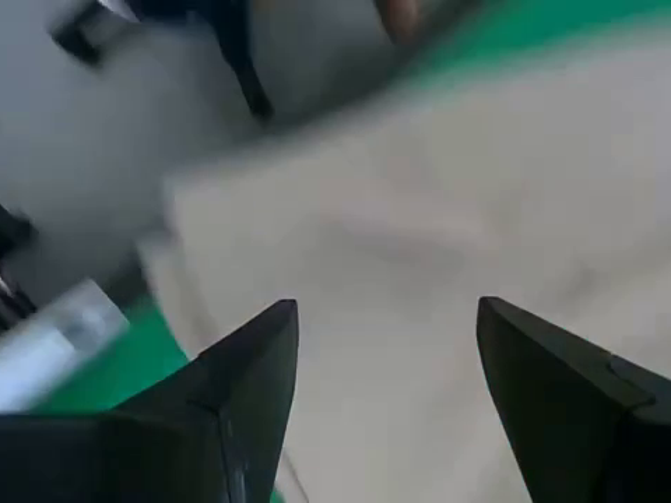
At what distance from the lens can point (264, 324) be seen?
0.288 ft

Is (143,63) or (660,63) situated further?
(143,63)

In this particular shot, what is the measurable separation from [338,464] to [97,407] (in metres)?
0.12

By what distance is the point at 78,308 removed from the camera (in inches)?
7.80

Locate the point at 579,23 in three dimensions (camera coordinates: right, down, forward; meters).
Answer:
(0.114, -0.107, 0.209)

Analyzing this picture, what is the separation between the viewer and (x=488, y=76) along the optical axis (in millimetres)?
209

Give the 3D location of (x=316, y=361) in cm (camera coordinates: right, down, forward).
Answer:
(-0.9, 5.2, 21.6)

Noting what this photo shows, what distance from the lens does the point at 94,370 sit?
0.21 m

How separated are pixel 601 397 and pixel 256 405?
0.05 m

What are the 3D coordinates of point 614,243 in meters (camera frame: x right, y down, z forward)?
(0.136, -0.004, 0.219)

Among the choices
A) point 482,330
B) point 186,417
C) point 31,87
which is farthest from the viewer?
point 31,87

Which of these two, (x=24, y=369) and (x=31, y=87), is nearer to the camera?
(x=24, y=369)

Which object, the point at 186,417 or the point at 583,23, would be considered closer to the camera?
the point at 186,417

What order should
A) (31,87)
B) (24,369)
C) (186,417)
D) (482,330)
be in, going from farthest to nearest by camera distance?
(31,87) → (24,369) → (482,330) → (186,417)

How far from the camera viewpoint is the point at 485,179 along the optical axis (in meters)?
0.21

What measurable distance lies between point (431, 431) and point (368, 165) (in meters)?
0.13

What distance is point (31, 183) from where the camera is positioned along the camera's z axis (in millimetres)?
980

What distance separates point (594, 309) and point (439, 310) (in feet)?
0.26

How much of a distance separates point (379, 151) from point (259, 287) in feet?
0.28

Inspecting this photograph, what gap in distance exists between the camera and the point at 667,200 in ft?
0.72

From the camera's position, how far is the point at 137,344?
0.21 meters

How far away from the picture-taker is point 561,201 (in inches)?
8.49

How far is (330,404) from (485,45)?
18.4 centimetres
